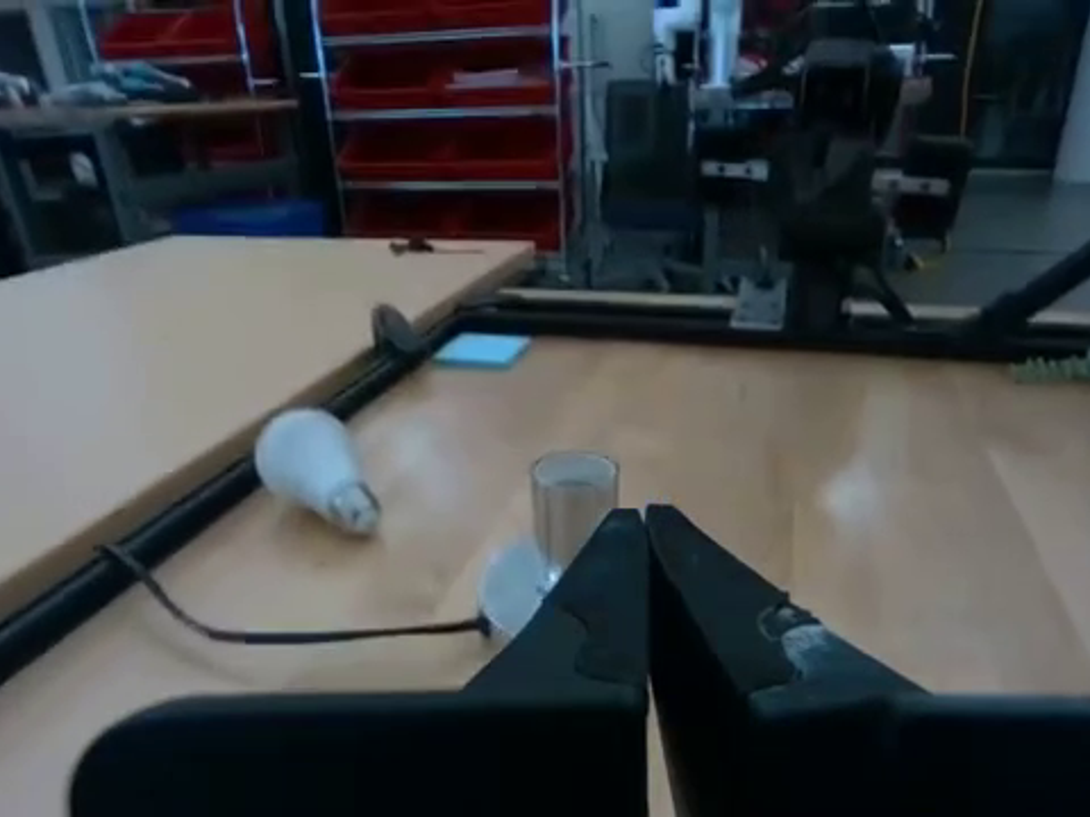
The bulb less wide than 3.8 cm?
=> No.
